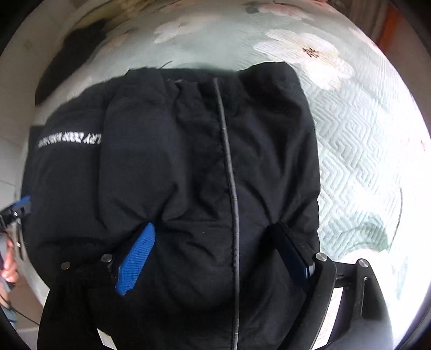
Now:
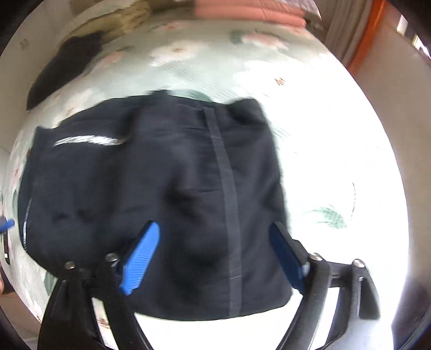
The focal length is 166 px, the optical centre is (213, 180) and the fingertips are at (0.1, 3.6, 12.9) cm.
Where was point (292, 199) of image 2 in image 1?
[332, 213]
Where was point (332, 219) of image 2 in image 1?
[374, 238]
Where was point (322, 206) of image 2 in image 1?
[366, 221]
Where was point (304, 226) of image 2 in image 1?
[341, 248]
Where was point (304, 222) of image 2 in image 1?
[342, 244]
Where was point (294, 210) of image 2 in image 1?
[332, 229]
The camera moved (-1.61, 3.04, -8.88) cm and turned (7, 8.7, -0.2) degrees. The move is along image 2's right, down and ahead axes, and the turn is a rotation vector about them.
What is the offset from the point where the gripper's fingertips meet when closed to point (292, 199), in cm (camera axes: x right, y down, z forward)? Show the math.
Same point in image 1: (332, 213)
Lens distortion: too large to triangulate
Estimated depth ≈ 27.7 cm
Right of the camera ≈ 14.4 cm
Down from the camera ≈ 3.4 cm
Offset = (right, down, depth) - fingertips = (14.4, 3.4, 27.7) - (0.1, 3.6, 12.9) = (14.3, -0.2, 14.8) cm
Between the fingers? no
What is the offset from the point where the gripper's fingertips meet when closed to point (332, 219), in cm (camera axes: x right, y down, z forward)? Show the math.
Same point in image 1: (374, 238)
Lens distortion: too large to triangulate
Estimated depth ≈ 25.7 cm
Right of the camera ≈ 23.1 cm
Down from the camera ≈ 7.6 cm
Offset = (right, down, depth) - fingertips = (23.1, 7.6, 25.7) - (0.1, 3.6, 12.9) = (23.0, 4.0, 12.8) cm
Between the fingers? no
